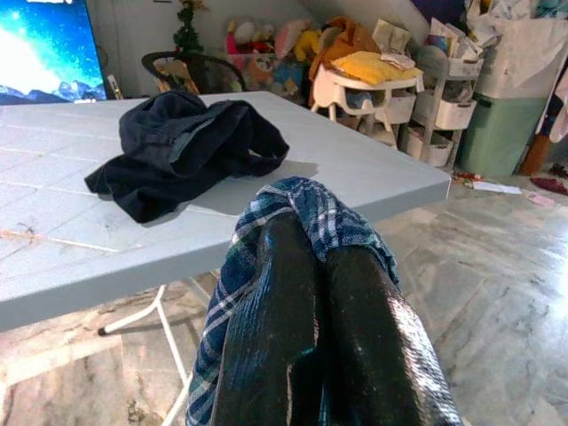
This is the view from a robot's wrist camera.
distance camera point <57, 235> 449 millimetres.
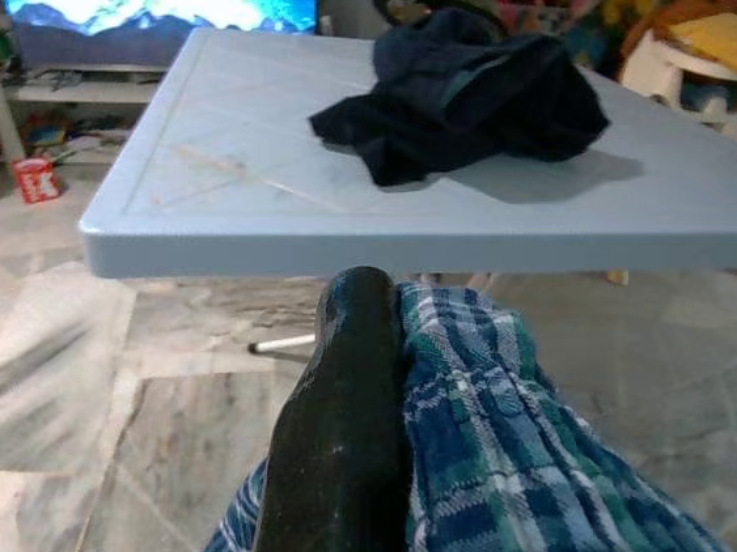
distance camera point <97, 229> 398 millimetres.
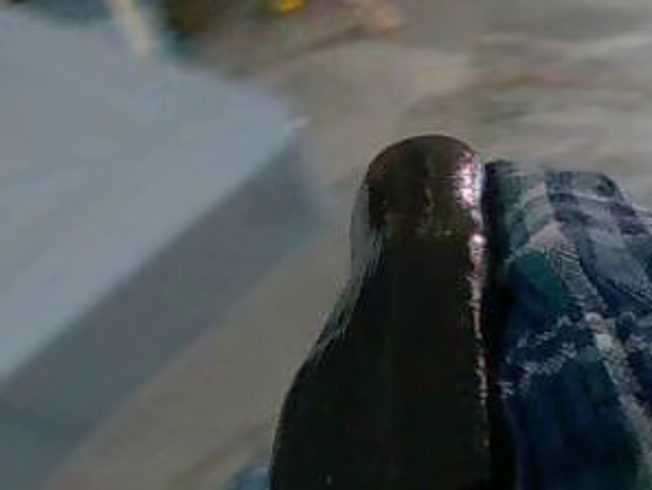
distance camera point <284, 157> 322 millimetres.
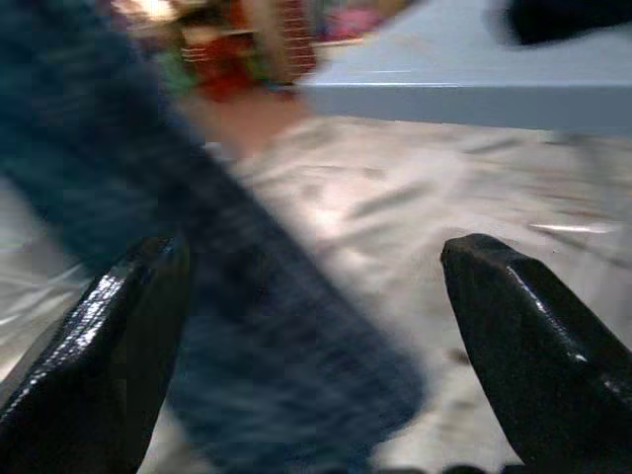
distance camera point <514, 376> 72 millimetres.
